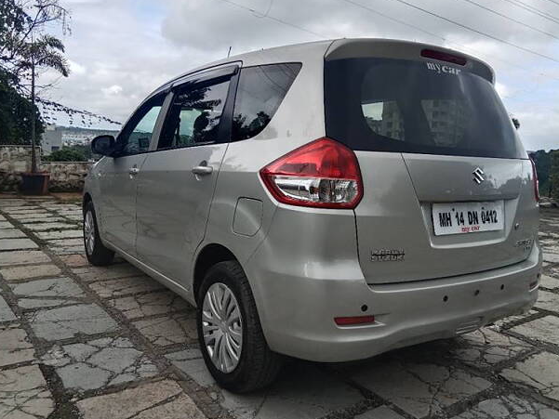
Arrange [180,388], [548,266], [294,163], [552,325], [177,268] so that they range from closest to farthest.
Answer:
[294,163]
[180,388]
[177,268]
[552,325]
[548,266]

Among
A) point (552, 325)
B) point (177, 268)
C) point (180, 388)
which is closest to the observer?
point (180, 388)

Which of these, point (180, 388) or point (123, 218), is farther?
point (123, 218)

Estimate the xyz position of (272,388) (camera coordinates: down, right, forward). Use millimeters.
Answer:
(890, -32, 2424)

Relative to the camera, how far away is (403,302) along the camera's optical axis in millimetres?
2003

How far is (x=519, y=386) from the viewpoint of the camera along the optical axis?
2.55 metres

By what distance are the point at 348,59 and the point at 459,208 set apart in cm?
83

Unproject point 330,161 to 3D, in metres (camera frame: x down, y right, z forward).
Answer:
(-0.19, 0.21, 1.97)

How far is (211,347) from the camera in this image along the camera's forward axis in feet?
8.24

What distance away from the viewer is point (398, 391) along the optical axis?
244 centimetres

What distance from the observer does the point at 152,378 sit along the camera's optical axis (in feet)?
8.27

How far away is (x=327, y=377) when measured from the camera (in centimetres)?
257

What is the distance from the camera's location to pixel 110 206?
13.5ft

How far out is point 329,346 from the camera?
1.94 metres

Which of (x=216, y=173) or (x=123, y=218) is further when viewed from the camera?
(x=123, y=218)

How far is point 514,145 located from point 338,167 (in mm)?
1196

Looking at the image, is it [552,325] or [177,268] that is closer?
[177,268]

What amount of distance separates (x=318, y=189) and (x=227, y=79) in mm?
1102

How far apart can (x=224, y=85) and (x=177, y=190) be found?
0.67m

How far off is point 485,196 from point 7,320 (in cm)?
308

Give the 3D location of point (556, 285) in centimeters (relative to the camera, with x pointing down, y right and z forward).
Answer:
(72, 260, 456)

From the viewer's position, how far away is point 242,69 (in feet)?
8.61

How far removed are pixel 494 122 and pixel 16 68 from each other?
1177 cm
